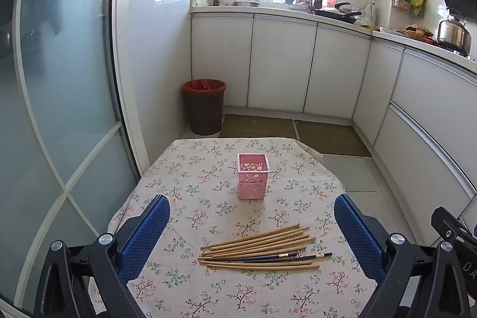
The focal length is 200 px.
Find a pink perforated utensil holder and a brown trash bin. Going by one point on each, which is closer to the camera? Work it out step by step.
Pink perforated utensil holder: at (253, 184), depth ≈ 50.2 cm
Brown trash bin: at (202, 94), depth ≈ 109.5 cm
Compare the depths: 50.2 < 109.5
Closer to the camera: pink perforated utensil holder
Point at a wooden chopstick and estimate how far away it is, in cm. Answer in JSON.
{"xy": [294, 226], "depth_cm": 45.9}
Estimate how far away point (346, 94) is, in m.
1.349
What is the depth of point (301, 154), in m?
0.707
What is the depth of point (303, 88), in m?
1.350
